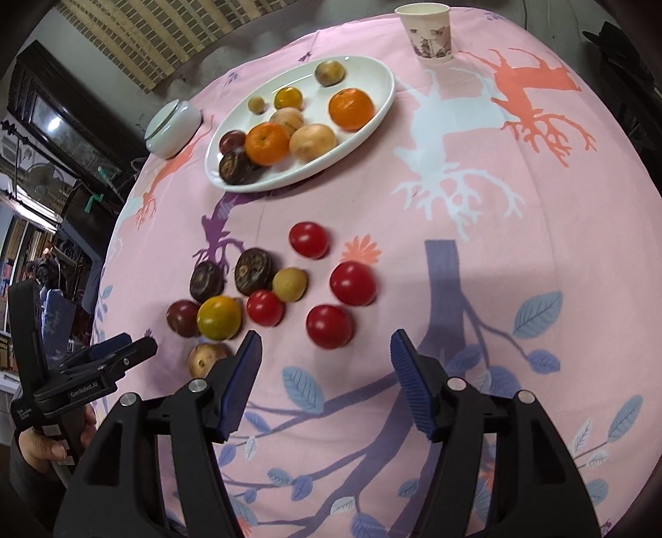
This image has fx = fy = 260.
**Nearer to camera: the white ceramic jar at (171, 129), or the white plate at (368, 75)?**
The white plate

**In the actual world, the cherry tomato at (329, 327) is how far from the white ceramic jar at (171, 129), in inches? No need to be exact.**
19in

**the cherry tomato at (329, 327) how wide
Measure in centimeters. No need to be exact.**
3cm

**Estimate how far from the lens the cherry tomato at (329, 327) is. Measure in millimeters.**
161mm

